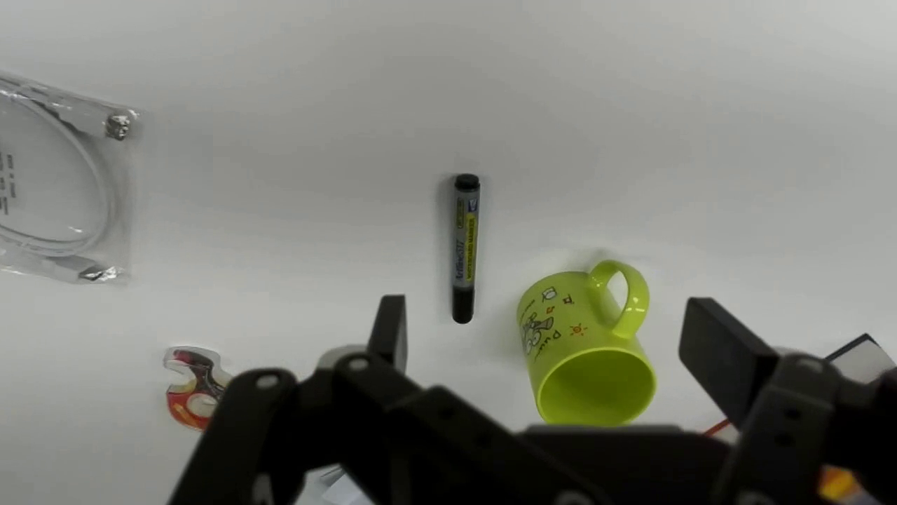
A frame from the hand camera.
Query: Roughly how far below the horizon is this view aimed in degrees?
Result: 59 deg
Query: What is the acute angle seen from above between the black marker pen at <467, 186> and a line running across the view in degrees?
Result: 89 deg
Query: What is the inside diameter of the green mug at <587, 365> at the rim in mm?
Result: 79 mm
